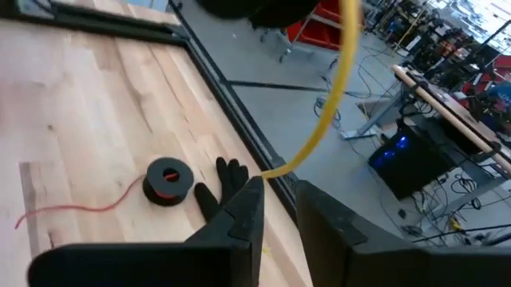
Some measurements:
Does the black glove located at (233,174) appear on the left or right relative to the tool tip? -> Left.
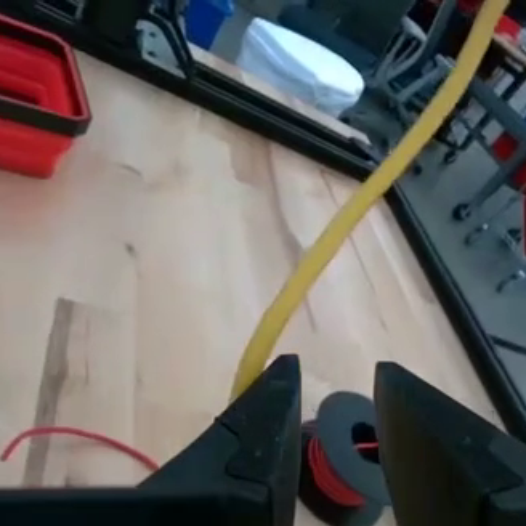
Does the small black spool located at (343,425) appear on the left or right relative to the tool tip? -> Right.
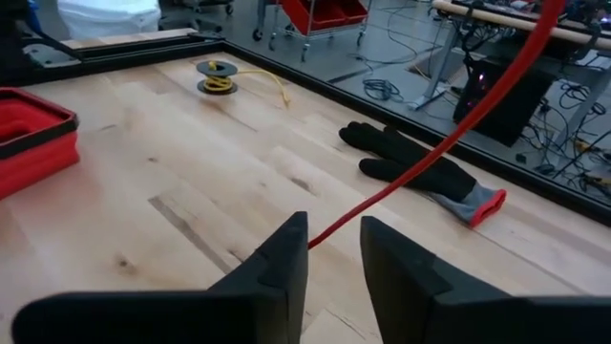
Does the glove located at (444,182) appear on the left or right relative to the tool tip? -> Right.
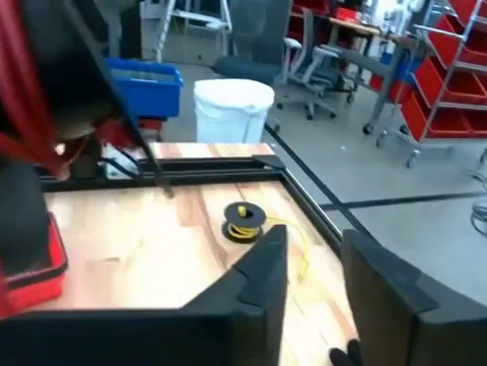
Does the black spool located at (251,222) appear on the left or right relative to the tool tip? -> Left.
